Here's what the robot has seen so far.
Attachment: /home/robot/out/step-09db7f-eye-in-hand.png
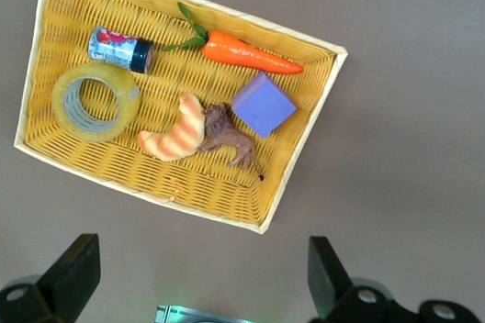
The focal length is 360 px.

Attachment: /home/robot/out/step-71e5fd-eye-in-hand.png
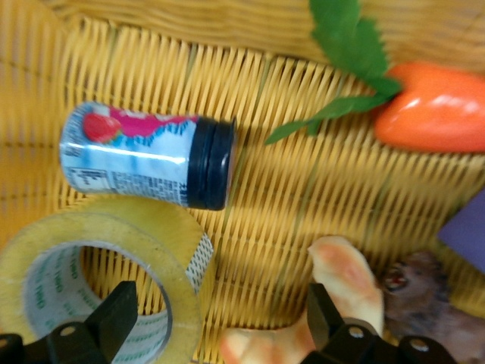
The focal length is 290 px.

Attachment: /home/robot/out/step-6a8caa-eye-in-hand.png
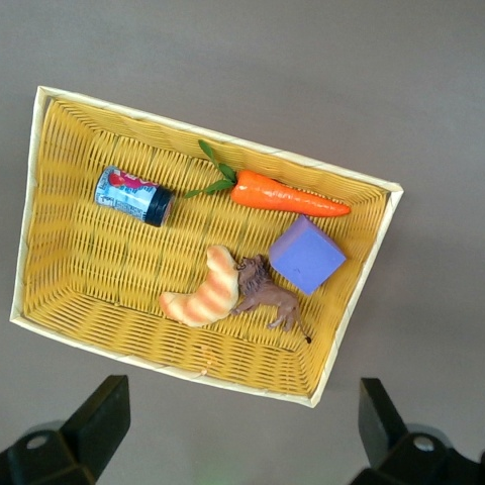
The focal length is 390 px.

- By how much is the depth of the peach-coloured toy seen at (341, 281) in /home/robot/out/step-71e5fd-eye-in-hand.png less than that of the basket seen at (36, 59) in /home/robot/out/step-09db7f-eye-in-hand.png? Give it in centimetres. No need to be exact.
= 30
